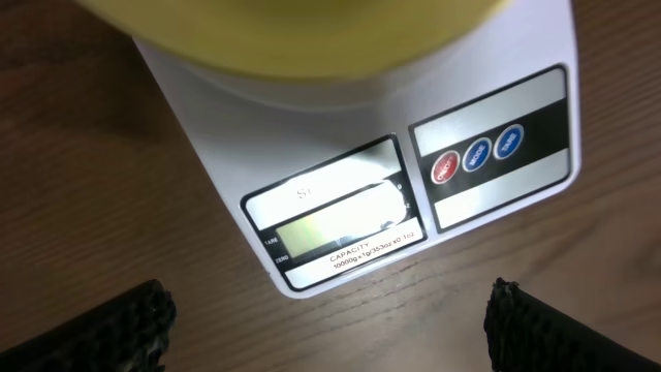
**In terms of distance from the camera, by what margin does the spot at pixel 646,115 exceed the spot at pixel 233,55 (centimetres)? No need to be exact. Write numbers in words.**
ten centimetres

**Which object, the spot at pixel 316,260 or the spot at pixel 474,68, has more distance to the camera?**
the spot at pixel 316,260

**Need depth of the spot at pixel 82,243 from the camera. Give it in centimetres. No need to be exact. Write numbers in words.**
sixteen centimetres

**How far from the spot at pixel 316,260 is the spot at pixel 581,128 (centimetres)? No need to be exact. Write numbers in words.**
fifteen centimetres

**Where along the depth axis is the spot at pixel 304,246, counting from the camera (centimetres)? No need to be exact. Write numbers in words.**
fifteen centimetres

**Not the pixel distance, the real one: how far is the spot at pixel 82,243 from the spot at pixel 474,68 (centimetres)? No need to be exact. Write numbers in words.**
nineteen centimetres

**What's the depth of the spot at pixel 581,128 in this frame (centimetres)? No need to be exact. Write numbers in words.**
seventeen centimetres

**Between the spot at pixel 304,246 and the spot at pixel 646,115, how far is it (centimetres)? No need to be exact. Write numbers in words.**
eighteen centimetres

